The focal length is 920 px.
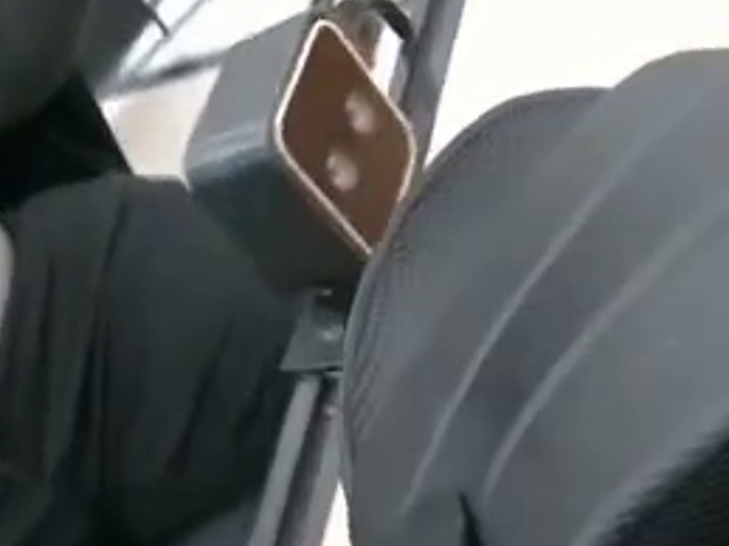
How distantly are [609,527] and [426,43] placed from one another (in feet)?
0.700

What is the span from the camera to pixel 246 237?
19.4 cm

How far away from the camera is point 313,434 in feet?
0.641

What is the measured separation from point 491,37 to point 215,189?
10.6cm

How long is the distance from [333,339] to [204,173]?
0.047m

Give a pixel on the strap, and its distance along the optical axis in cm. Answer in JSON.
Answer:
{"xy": [471, 423], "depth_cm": 10.1}

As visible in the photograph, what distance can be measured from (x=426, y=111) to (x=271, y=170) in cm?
7.7

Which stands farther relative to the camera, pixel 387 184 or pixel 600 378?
pixel 387 184

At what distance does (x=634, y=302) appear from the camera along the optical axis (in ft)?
0.302

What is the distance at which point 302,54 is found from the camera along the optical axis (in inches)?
7.66

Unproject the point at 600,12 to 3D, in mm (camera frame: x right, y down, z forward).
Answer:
(61, -67, 242)

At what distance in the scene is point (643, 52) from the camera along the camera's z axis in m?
0.225

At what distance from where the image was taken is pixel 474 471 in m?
0.096

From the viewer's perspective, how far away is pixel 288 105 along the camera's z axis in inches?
7.40

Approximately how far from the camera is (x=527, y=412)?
0.309ft

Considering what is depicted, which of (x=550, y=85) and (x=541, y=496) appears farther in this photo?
(x=550, y=85)

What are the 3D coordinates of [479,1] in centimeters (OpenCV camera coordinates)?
(3.4, -7.8, 27.2)
